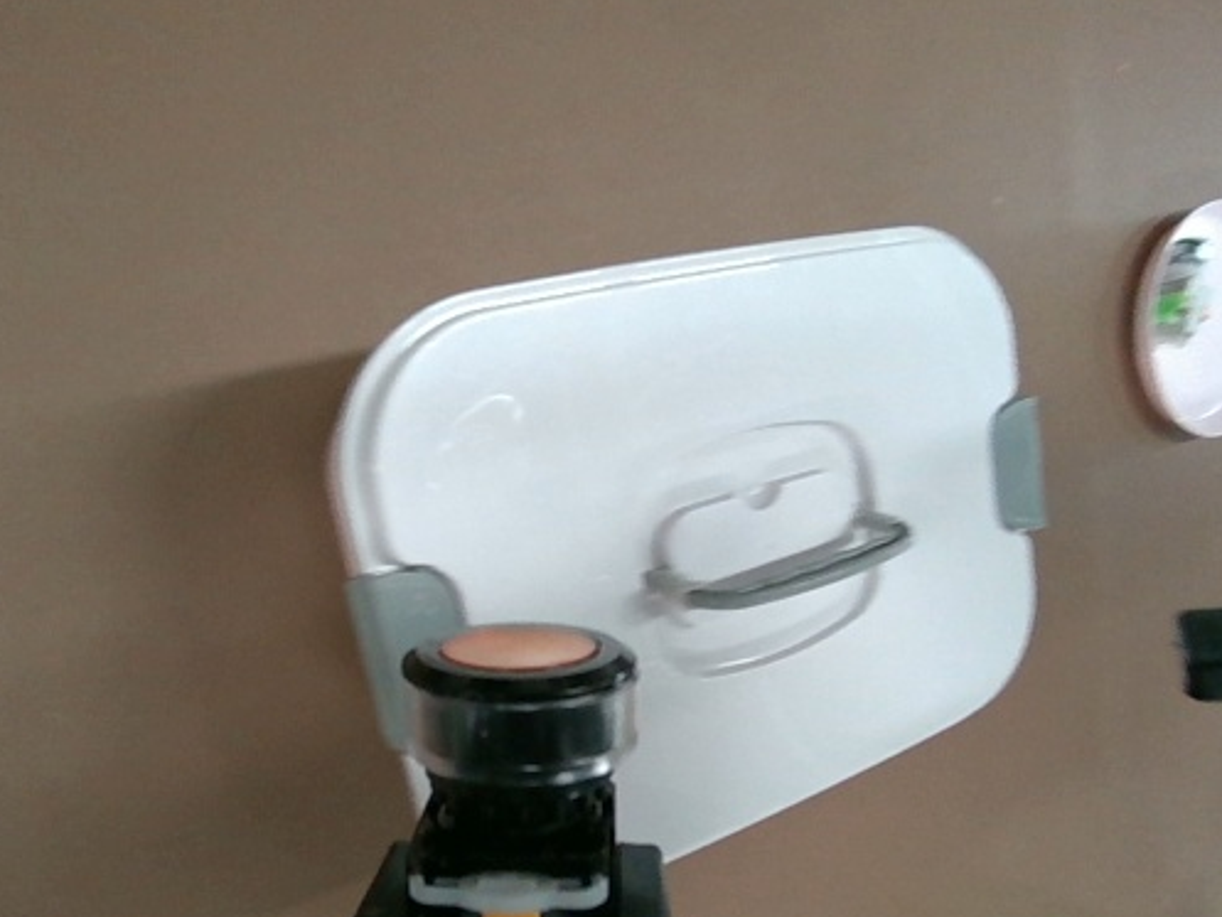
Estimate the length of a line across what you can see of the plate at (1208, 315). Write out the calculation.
Physical size ≈ 18.3 cm
Opposite edges: (1212, 202), (1212, 436)
Apparent size = 436 - 202 = 234 px
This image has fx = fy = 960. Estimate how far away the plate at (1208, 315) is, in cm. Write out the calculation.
Depth = focal length · physical size / apparent size = 960 · 18.3 / 234 = 75.1 cm
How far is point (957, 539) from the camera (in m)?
0.454
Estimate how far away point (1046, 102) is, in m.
0.663
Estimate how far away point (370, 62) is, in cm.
44.9
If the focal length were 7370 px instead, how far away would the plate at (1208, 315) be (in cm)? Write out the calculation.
Depth = focal length · physical size / apparent size = 7370 · 18.3 / 234 = 576.4 cm
